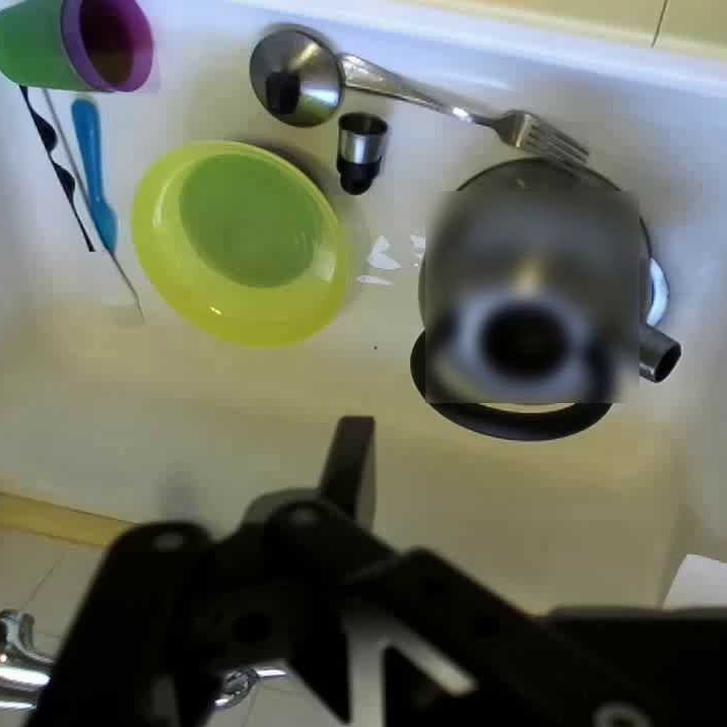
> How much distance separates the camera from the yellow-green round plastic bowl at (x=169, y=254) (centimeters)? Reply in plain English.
The z-distance from the camera to the yellow-green round plastic bowl at (x=169, y=254) is 63.7 centimeters.
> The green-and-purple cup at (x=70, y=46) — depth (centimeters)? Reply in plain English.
The z-distance from the camera to the green-and-purple cup at (x=70, y=46) is 53.5 centimeters.
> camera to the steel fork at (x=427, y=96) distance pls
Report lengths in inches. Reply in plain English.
The distance between the lens and the steel fork at (x=427, y=96) is 21.8 inches.
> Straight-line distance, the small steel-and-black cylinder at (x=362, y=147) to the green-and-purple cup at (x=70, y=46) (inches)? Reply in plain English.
The direct distance between the small steel-and-black cylinder at (x=362, y=147) and the green-and-purple cup at (x=70, y=46) works out to 8.6 inches.
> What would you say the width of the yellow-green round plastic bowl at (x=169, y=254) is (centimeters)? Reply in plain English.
From the image, the width of the yellow-green round plastic bowl at (x=169, y=254) is estimated at 18.8 centimeters.
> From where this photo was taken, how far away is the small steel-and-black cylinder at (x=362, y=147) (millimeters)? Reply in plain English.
The distance between the lens and the small steel-and-black cylinder at (x=362, y=147) is 566 millimeters.
